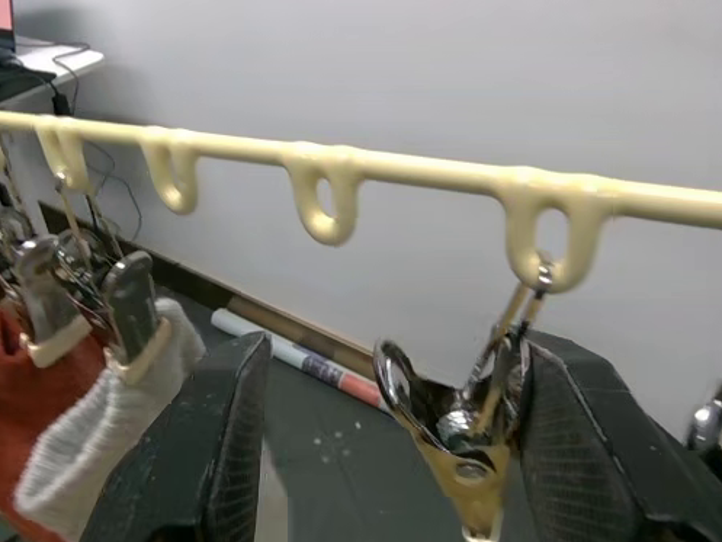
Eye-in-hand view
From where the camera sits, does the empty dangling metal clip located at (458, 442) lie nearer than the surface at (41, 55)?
yes
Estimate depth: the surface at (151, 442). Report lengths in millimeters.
Estimated at 68 millimeters.
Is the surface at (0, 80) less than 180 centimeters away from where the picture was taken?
yes
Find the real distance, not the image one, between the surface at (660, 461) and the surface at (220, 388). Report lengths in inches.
Around 2.2 inches.
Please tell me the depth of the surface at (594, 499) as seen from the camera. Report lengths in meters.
Approximately 0.068 meters.
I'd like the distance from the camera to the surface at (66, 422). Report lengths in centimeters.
That's 18.2 centimeters.
